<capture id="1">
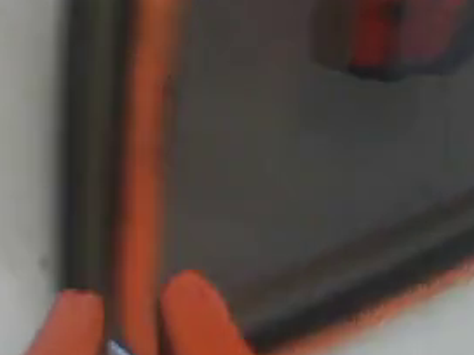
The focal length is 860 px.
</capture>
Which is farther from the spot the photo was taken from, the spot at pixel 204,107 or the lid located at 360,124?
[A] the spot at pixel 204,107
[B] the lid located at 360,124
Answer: [B] the lid located at 360,124
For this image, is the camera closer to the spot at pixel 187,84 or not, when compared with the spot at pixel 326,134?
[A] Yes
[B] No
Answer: [A] Yes
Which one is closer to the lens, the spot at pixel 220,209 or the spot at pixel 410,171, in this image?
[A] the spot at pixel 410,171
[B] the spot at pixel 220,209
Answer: [B] the spot at pixel 220,209
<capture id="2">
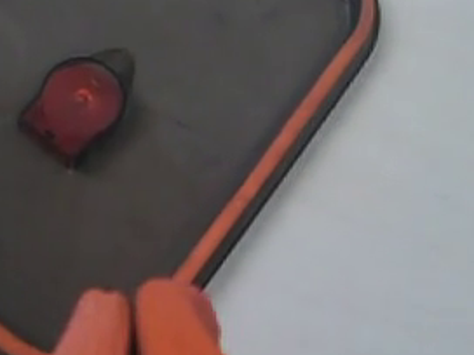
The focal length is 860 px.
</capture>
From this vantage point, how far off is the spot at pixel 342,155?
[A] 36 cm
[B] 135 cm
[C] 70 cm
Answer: [A] 36 cm
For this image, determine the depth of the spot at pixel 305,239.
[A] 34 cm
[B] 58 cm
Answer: [A] 34 cm
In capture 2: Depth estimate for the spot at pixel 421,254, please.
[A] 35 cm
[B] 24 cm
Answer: [A] 35 cm
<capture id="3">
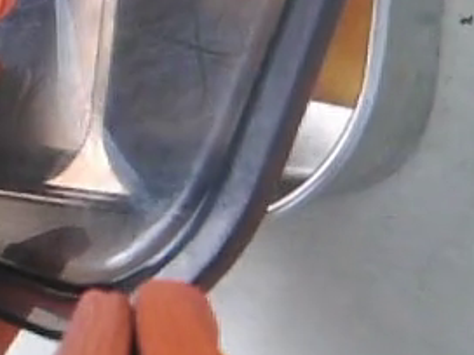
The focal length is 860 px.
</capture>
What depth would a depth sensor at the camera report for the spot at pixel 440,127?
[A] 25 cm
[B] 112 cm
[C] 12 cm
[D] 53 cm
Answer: [A] 25 cm
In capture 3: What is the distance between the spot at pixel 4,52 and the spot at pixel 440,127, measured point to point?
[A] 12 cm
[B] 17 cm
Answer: [A] 12 cm
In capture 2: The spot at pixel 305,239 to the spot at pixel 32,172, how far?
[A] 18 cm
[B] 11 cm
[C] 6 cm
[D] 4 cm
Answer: [B] 11 cm
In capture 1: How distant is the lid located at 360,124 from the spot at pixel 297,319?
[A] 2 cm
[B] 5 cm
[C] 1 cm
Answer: [B] 5 cm
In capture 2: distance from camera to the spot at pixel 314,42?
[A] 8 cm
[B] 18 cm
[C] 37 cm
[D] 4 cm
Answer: [C] 37 cm
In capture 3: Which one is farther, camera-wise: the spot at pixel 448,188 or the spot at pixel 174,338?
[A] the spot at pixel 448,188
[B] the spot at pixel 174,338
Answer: [A] the spot at pixel 448,188
